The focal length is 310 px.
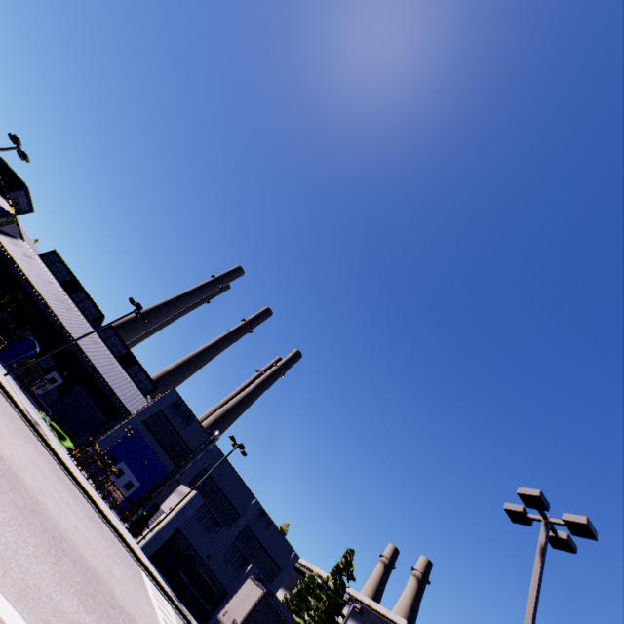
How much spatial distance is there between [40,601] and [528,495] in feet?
42.5

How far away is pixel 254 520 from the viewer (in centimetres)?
3553

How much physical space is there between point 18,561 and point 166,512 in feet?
81.4

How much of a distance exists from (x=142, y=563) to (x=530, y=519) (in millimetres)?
21923

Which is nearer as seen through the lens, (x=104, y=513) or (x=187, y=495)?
(x=104, y=513)

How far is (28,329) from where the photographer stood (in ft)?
116

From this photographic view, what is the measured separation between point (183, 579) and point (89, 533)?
14220mm

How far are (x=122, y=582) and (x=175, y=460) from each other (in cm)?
2197

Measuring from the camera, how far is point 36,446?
16.5m

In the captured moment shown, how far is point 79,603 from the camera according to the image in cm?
747

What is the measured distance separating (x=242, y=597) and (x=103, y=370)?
25.4 meters

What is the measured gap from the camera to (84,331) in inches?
1420

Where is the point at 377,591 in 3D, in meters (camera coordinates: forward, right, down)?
(55.81, 11.77, 49.97)

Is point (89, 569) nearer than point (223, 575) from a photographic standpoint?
Yes

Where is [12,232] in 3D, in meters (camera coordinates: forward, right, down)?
(34.72, -33.36, -8.84)

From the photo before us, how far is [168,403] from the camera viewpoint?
112ft

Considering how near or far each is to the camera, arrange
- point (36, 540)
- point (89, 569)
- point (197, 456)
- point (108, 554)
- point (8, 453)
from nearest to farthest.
1. point (36, 540)
2. point (89, 569)
3. point (8, 453)
4. point (108, 554)
5. point (197, 456)

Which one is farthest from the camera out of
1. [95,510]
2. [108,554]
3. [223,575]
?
[223,575]

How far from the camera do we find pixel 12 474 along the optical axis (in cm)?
967

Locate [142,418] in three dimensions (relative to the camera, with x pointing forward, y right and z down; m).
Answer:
(32.28, -17.50, 11.05)

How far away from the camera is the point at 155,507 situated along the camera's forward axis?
1176 inches

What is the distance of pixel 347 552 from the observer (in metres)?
36.1

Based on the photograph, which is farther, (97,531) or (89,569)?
(97,531)
